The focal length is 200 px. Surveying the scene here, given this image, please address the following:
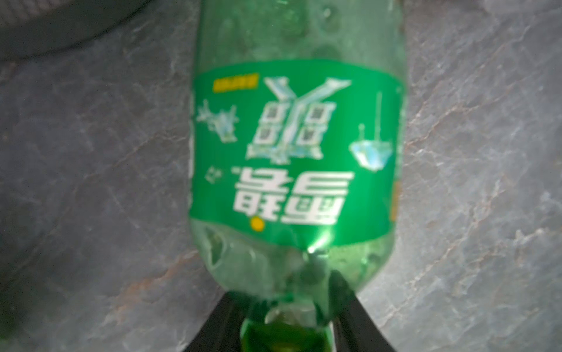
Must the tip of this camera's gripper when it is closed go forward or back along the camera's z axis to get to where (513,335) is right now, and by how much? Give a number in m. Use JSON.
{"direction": "forward", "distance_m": 0.024}

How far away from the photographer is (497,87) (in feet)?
0.339

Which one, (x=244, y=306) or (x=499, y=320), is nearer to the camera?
(x=244, y=306)

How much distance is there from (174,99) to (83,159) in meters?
0.047

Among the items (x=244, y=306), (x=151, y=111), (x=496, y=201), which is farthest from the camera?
(x=496, y=201)

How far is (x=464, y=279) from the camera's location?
0.369 feet

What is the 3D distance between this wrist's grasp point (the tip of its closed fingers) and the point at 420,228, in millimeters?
78

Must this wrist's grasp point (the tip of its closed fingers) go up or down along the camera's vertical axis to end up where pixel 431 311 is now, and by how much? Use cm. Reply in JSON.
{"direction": "down", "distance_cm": 2.3}

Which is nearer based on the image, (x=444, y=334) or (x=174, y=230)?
(x=174, y=230)

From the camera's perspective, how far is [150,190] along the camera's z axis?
0.300ft

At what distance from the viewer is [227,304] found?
0.238 ft

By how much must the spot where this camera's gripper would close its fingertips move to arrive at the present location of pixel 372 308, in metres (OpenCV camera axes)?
(0.049, 0.019, 0.013)

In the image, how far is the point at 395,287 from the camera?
0.109 metres

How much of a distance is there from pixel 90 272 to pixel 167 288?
0.116 ft

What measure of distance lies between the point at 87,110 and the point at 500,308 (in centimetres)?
23.9

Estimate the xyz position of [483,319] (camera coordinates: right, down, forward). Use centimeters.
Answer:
(11.8, 8.1, 11.6)

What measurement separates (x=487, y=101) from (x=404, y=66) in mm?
50

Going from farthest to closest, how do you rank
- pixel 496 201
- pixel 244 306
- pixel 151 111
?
1. pixel 496 201
2. pixel 151 111
3. pixel 244 306

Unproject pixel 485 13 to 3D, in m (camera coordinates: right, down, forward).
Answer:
(0.102, -0.075, 0.099)

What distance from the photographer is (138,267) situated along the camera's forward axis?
0.309 ft

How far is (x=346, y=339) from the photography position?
0.221ft

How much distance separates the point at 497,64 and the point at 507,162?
0.049 meters

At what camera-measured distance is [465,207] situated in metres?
0.108

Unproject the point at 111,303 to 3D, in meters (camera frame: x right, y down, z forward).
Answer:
(-0.082, 0.058, 0.095)

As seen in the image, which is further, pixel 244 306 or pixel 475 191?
pixel 475 191

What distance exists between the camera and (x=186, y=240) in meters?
0.095

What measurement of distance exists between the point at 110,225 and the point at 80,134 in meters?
0.040
